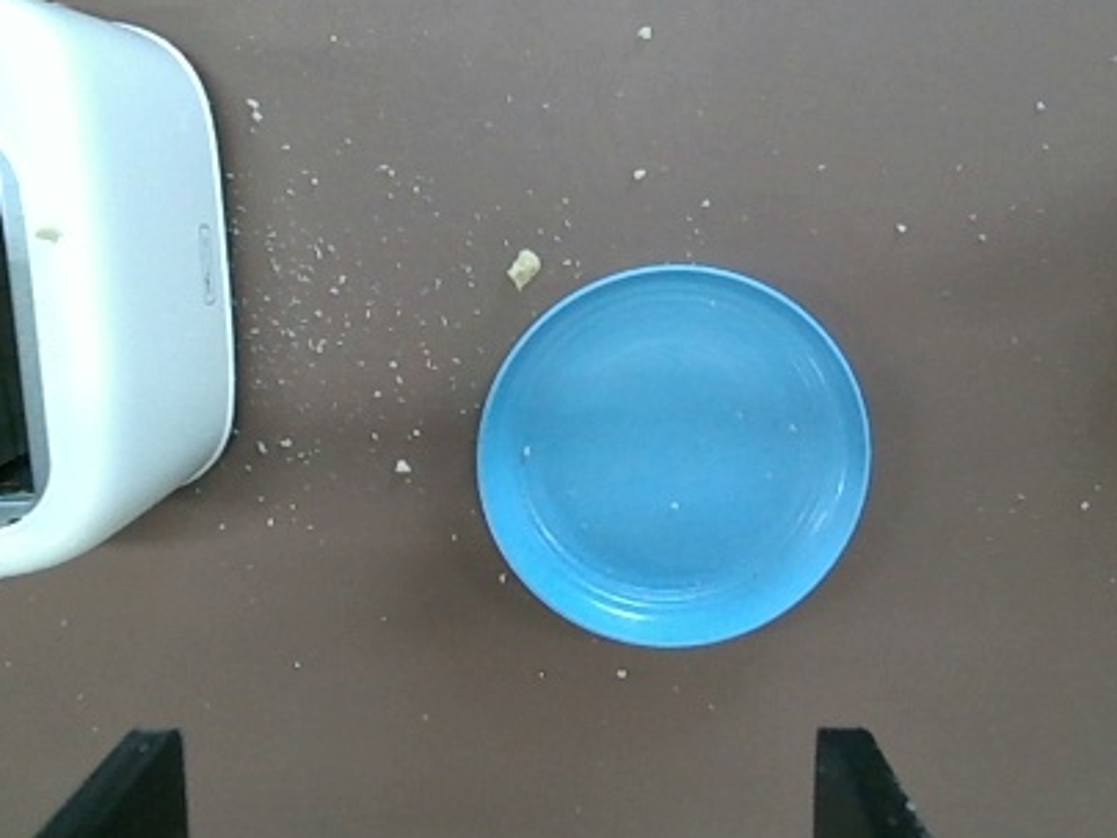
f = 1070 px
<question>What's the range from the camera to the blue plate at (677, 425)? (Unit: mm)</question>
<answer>Approximately 552 millimetres.</answer>
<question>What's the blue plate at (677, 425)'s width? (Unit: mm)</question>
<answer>It's about 196 millimetres across.</answer>
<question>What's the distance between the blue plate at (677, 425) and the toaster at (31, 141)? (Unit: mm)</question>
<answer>The distance is about 323 millimetres.</answer>
